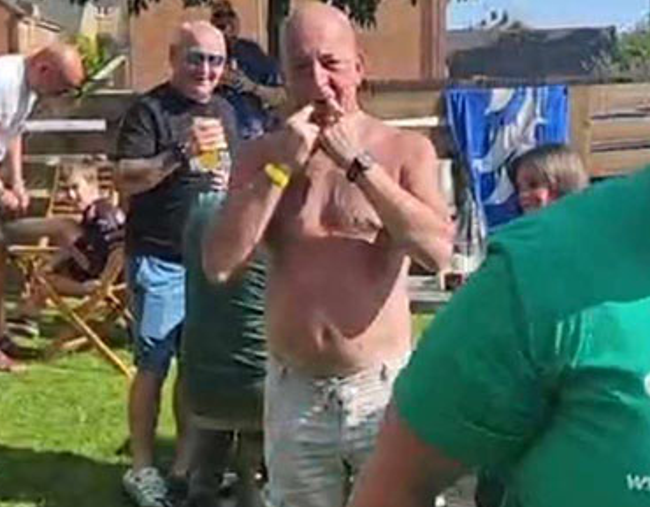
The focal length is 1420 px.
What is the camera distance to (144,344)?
5286mm

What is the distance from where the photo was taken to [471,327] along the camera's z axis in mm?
1448

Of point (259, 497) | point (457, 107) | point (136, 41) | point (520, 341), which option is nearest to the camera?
point (520, 341)

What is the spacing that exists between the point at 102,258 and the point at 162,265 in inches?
113

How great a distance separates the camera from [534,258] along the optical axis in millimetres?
1431

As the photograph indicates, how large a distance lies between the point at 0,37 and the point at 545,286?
7163 cm

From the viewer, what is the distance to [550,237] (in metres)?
1.45

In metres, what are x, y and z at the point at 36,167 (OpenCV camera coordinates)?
(-2.10, -0.63, 10.43)

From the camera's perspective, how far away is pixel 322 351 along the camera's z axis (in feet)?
10.3

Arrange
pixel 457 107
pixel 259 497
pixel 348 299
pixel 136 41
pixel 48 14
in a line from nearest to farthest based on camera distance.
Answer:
pixel 348 299 → pixel 259 497 → pixel 457 107 → pixel 136 41 → pixel 48 14

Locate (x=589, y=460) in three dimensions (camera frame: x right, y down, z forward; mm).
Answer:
(266, 208, 1420)

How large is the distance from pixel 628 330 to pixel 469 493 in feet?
10.0

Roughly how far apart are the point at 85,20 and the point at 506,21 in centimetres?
2854

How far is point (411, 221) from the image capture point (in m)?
3.07

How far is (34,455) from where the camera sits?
590 centimetres

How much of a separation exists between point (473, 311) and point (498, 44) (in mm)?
44789

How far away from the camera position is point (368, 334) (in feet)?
10.4

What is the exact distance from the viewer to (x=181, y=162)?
5.21 meters

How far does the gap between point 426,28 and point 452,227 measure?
33.4 meters

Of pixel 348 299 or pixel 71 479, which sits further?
pixel 71 479

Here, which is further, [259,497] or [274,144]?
[259,497]

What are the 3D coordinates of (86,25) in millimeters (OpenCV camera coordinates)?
(-11845, -11382, 71091)

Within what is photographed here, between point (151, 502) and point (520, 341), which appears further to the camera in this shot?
point (151, 502)
